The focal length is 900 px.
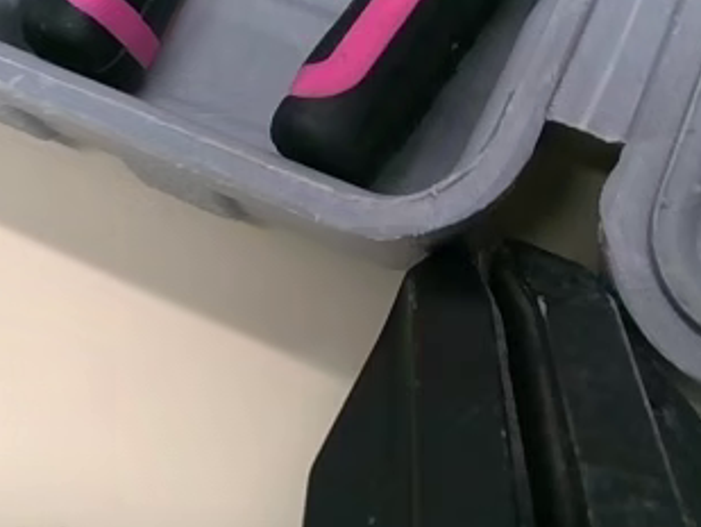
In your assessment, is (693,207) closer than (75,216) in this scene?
Yes

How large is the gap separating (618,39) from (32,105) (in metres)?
0.058

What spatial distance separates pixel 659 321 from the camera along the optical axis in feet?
0.246

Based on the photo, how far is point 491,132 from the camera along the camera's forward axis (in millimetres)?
84

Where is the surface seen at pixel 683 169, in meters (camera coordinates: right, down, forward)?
(0.030, -0.008, 0.078)

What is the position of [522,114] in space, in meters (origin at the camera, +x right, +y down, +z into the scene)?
(0.016, -0.014, 0.082)

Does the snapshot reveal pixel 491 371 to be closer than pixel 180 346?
Yes

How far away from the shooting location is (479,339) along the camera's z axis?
7.9 cm

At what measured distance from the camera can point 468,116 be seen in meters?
0.091

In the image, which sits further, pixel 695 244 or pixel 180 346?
pixel 180 346

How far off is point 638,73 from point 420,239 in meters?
0.026

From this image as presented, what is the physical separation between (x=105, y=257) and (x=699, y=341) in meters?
0.068

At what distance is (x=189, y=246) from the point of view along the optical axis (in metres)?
0.107

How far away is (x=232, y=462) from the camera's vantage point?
10.0cm

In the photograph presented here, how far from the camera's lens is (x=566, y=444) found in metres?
0.066

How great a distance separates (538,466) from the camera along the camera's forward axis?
6.7 centimetres

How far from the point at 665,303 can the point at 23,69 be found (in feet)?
0.213

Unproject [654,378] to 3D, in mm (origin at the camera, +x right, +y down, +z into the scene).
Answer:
(26, 10, 75)

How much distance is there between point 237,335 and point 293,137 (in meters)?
0.028

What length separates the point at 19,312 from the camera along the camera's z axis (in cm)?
10.7
